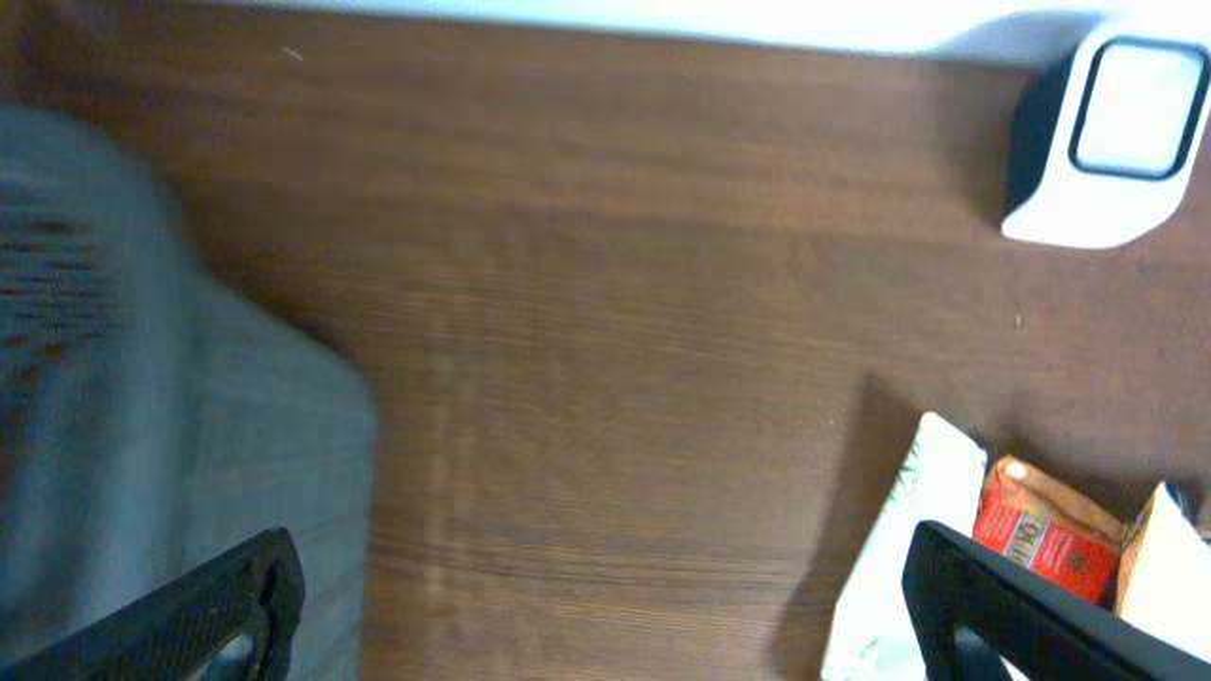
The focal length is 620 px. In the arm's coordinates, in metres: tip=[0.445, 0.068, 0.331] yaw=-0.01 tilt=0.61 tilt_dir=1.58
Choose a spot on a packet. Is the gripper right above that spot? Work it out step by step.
Packet: at (1041, 523)
Spot straight below the gripper: (612, 467)
Error right in the picture ≈ 0.281 m
Error up in the picture ≈ -0.032 m
Picture right, in the arm's axes = (cos(yaw), sin(yaw)) = (cos(-0.01), sin(-0.01)) = (1.000, -0.010)
Picture up, in the arm's axes = (-sin(yaw), cos(yaw)) = (0.010, 1.000)
Move = error right × picture right + error up × picture up = 0.281 × (1.000, -0.010) + (-0.032) × (0.010, 1.000) = (0.281, -0.035) m
Goal = tip + move = (0.445, 0.068) + (0.281, -0.035) = (0.726, 0.033) m
Distance to move = √(0.281² + (-0.035)²) = 0.283 m
Lined up (within 0.02 m)? 0.283 ≥ 0.02, so no
